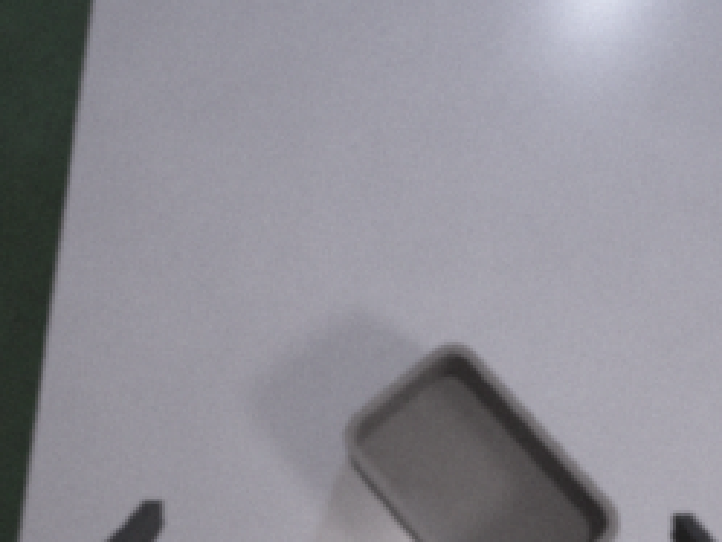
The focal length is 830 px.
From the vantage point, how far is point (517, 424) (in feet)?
1.416

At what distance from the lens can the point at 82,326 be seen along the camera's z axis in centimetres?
50.1

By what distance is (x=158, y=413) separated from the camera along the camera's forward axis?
477 millimetres

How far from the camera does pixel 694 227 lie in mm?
508

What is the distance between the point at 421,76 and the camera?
56.1 cm

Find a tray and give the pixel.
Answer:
(479, 485)

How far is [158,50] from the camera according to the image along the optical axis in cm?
57.8
